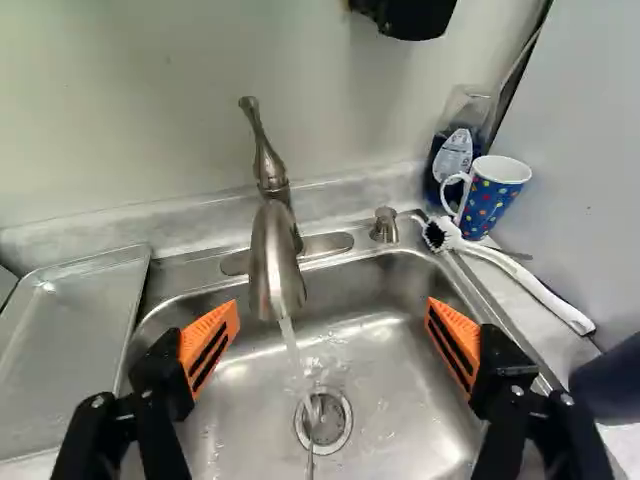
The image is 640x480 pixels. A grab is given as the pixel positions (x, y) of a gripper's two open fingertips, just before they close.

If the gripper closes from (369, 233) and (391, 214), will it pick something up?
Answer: Yes

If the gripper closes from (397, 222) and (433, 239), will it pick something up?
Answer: No

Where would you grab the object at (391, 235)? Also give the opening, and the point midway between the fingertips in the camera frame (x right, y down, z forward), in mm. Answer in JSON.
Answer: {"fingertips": [[369, 219], [404, 234]], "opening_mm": 77, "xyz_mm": [114, -45, 475]}

